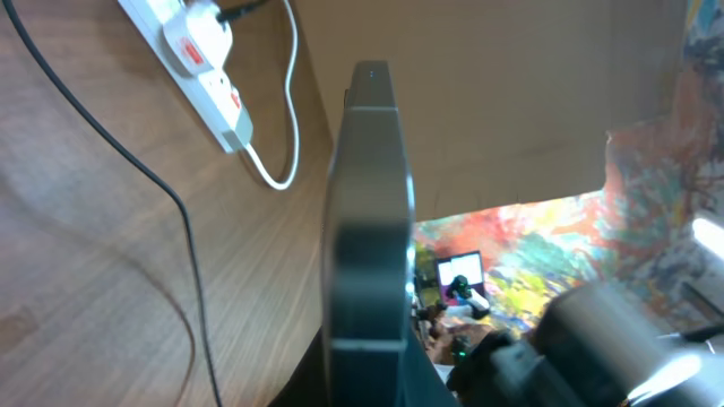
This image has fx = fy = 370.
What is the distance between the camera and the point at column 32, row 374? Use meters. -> Roughly 0.19 m
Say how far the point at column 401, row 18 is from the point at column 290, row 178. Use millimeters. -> Roughly 459 mm
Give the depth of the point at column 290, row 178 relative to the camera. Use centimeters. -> Roughly 57 cm
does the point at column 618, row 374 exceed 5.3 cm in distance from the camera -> Yes
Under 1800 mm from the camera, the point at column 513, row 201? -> Yes
